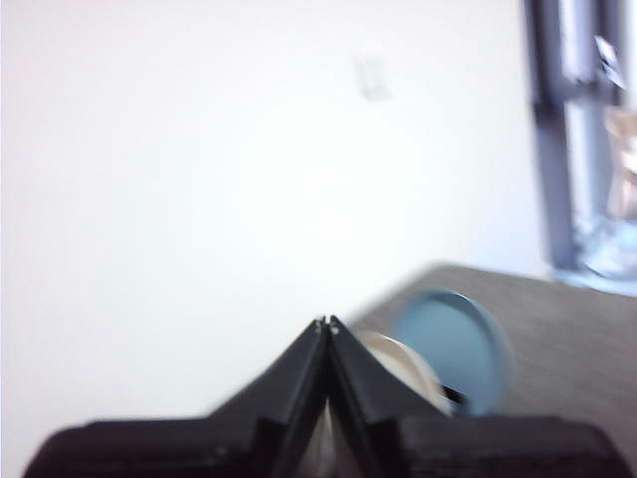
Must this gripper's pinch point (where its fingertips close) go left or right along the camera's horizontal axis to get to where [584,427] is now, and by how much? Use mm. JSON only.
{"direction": "right", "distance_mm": 32}

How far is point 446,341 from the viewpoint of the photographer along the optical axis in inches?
28.61

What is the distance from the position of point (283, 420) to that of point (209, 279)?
31.10 inches

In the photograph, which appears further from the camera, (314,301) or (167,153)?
(314,301)

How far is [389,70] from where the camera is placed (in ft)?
3.486

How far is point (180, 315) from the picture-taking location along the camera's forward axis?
2.654ft

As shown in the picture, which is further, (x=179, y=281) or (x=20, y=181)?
(x=179, y=281)

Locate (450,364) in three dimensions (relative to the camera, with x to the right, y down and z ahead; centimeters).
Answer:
(19.4, 19.6, 70.9)

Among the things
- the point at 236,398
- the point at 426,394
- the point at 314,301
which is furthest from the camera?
the point at 314,301

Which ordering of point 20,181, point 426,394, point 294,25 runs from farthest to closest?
point 294,25, point 20,181, point 426,394

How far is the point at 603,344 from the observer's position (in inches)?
31.40

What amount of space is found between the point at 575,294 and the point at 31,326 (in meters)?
1.010

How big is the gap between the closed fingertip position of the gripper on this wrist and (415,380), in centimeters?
49.1

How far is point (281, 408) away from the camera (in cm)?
8.2

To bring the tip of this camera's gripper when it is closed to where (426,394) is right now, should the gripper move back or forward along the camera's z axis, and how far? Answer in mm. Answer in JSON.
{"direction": "forward", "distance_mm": 433}

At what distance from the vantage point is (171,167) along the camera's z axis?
76.5 centimetres

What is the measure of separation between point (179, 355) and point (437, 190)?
794mm

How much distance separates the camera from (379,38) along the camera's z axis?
103.0 cm

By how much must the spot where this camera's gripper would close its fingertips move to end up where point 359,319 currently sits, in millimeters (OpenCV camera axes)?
(80, 161, 932)

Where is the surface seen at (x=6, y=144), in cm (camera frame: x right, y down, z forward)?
(-43.4, -12.9, 61.6)

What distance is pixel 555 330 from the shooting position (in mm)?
867

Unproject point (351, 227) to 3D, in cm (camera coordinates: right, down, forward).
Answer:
(6.1, -2.8, 105.6)

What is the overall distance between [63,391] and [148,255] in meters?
0.242

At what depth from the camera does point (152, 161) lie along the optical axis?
744mm

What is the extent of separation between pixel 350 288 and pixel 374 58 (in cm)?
53.4

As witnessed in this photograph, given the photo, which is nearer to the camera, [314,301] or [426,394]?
[426,394]

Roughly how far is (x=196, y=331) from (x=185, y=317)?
1.43 inches
